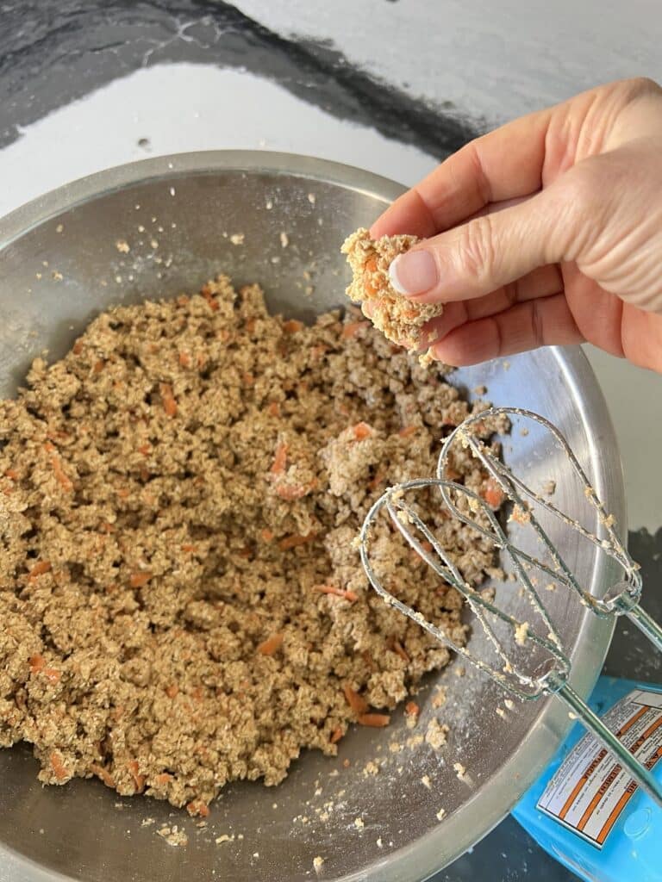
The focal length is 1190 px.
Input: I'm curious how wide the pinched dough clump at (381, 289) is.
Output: 1.1 inches
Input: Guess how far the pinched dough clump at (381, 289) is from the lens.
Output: 14.7 inches
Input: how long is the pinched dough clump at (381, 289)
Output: 1.7 inches
